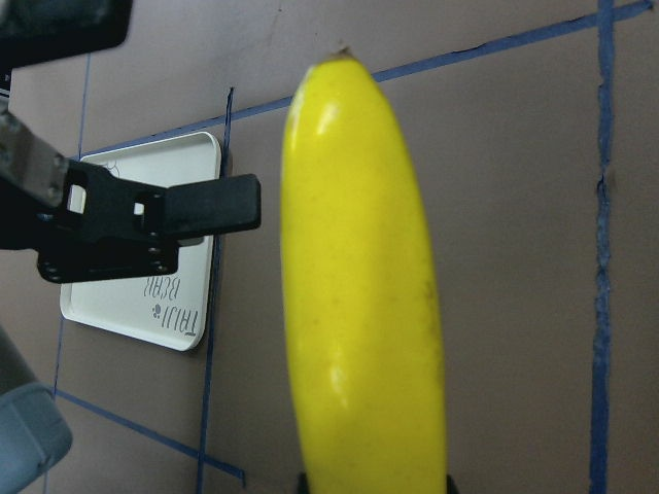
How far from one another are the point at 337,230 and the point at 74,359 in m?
0.782

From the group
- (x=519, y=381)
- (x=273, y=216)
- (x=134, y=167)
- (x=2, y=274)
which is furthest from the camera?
(x=2, y=274)

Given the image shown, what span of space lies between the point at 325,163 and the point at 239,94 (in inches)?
19.20

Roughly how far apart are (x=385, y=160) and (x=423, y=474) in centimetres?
7.6

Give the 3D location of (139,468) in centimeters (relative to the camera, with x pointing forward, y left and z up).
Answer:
(61.5, 24.7, -28.9)

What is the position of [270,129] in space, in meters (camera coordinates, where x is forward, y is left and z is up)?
(0.526, 0.067, 0.129)

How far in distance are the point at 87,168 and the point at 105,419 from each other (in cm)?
54.3

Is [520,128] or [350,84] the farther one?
[520,128]

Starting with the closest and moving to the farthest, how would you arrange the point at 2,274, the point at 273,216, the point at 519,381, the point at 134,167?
the point at 519,381, the point at 273,216, the point at 134,167, the point at 2,274

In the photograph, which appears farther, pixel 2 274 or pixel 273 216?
pixel 2 274

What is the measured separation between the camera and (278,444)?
0.472 meters

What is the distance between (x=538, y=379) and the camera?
1.079ft

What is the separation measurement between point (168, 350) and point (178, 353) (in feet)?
0.075

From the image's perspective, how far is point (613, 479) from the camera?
0.296 meters

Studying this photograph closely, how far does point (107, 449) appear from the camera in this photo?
2.190 feet

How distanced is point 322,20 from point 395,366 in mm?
462

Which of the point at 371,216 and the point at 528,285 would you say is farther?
the point at 528,285

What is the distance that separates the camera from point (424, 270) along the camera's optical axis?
11.9cm

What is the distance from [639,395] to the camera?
11.48 inches

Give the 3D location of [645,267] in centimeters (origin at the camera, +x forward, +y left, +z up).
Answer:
(29.7, -19.6, -1.4)

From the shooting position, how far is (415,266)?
0.384 ft

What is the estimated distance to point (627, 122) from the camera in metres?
0.310

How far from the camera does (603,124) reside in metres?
0.319
